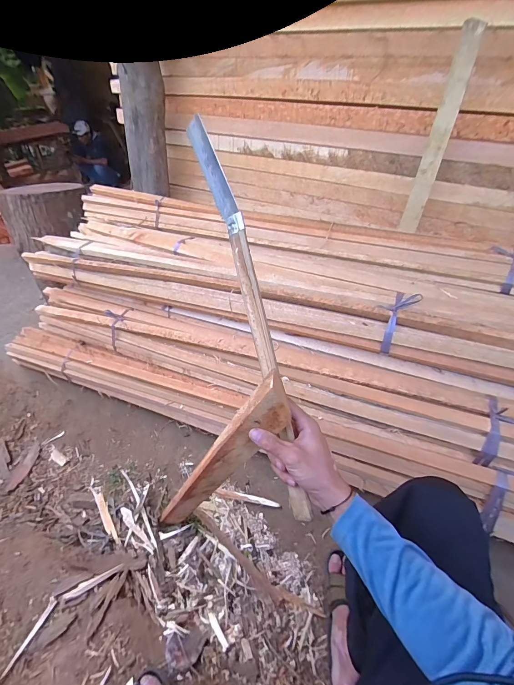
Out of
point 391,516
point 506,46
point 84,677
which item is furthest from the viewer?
point 506,46

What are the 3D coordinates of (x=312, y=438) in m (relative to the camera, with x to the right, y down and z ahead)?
(0.072, 0.124, 0.405)

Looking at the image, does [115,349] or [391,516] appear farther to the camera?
[115,349]

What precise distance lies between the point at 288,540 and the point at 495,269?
87.3 centimetres

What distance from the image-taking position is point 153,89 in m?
1.087

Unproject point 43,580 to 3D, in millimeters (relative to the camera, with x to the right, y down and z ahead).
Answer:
(-501, 559, 735)

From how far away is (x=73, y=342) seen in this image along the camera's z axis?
1.099 metres

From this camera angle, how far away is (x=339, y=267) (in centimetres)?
91.1

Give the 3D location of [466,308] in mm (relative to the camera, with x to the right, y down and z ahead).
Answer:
(463, -76, 690)

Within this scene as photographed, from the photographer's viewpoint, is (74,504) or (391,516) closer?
(391,516)

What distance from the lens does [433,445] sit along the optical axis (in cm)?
70.2

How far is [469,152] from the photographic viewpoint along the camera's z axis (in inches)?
34.70

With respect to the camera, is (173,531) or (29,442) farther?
(29,442)

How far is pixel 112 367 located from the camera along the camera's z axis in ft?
3.327

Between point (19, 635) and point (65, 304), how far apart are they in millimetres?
906

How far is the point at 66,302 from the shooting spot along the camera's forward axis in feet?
3.723

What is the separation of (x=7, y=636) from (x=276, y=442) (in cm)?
79.6

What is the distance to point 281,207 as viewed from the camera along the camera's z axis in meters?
1.212

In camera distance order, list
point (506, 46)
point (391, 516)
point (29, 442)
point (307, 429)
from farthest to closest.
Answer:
1. point (29, 442)
2. point (506, 46)
3. point (391, 516)
4. point (307, 429)

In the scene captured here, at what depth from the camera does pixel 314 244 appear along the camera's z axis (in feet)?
3.130

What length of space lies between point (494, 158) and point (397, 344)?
2.056 ft

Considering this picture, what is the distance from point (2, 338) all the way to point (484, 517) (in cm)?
172.2

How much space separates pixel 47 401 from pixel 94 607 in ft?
2.383
